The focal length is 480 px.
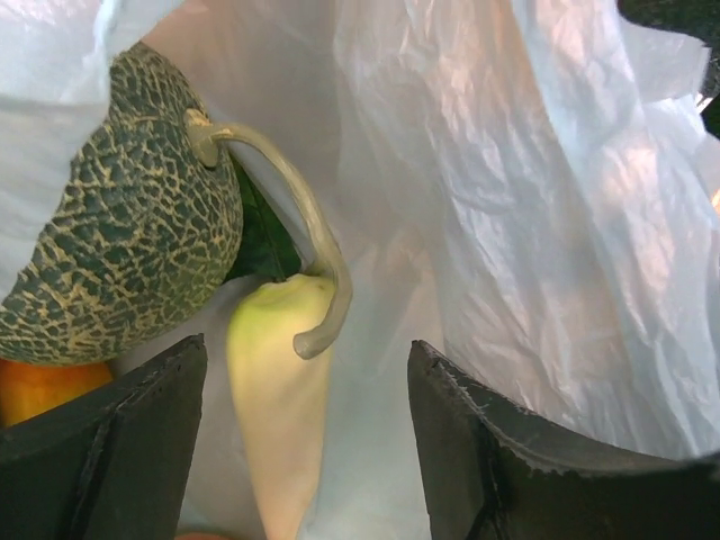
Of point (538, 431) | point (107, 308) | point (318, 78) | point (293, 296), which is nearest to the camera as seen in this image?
point (538, 431)

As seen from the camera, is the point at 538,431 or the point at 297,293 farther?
the point at 297,293

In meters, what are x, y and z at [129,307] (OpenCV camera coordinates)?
(-0.075, 0.012, 0.152)

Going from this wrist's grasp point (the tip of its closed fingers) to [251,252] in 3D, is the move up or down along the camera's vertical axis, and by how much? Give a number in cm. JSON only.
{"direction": "up", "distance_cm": 3.4}

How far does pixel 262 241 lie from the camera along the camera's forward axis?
8.63 inches

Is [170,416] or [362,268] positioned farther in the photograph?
[362,268]

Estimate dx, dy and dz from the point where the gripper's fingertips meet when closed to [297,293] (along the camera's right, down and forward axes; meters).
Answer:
(-0.008, -0.017, 0.038)

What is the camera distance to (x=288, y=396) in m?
0.181

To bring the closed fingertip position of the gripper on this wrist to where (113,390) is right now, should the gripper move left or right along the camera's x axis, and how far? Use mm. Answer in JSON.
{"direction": "left", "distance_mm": 35}

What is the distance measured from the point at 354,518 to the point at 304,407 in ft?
0.285

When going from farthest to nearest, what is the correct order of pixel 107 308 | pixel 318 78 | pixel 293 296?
pixel 318 78 > pixel 293 296 > pixel 107 308

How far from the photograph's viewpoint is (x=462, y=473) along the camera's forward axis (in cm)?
9.2

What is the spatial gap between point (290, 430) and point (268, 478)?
21 mm

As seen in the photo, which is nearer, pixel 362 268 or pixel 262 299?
pixel 262 299

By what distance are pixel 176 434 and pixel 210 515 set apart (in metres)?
0.150

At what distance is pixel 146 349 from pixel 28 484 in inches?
7.46

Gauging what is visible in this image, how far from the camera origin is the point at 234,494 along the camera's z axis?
237 mm

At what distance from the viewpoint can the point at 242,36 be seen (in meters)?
0.216

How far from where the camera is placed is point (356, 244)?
0.733 feet

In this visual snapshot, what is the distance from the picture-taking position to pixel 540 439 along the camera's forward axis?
0.080 m

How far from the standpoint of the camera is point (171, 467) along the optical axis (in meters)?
0.113

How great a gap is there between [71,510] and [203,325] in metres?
0.167

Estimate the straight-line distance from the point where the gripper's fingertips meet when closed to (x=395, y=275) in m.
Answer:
0.083

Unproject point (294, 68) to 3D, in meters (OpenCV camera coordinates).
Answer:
(-0.029, -0.090, 0.213)

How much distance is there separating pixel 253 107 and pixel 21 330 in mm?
137

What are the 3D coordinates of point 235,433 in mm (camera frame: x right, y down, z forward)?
(-62, 81, 236)

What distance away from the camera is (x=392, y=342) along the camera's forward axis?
226 millimetres
